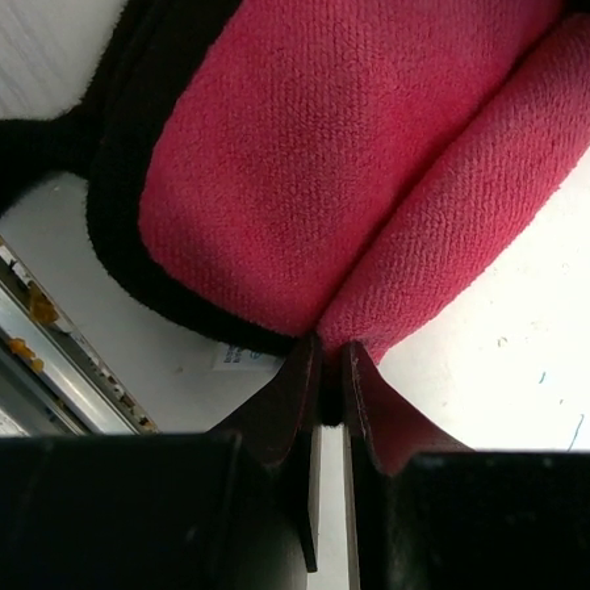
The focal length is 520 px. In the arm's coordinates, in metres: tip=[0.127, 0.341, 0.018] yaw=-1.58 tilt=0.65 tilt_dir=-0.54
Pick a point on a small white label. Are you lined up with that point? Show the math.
Small white label: at (230, 358)
Spot straight below the gripper: (317, 332)
Offset right in the picture ≈ -0.027 m
Offset up in the picture ≈ -0.004 m
Picture right, in the arm's axes = (cos(yaw), sin(yaw)) = (cos(-1.58), sin(-1.58)) = (-0.009, -1.000)
Picture up, in the arm's axes = (-sin(yaw), cos(yaw)) = (1.000, -0.009)
Move = offset right · picture right + offset up · picture up = -0.027 · (-0.009, -1.000) + (-0.004) · (1.000, -0.009) = (-0.004, 0.027) m
New position = tip + move = (0.127, 0.341) + (-0.004, 0.027) = (0.123, 0.368) m
Distance to move = √((-0.004)² + 0.027²) = 0.027 m
Lined up (within 0.02 m)? 0.027 ≥ 0.02, so no
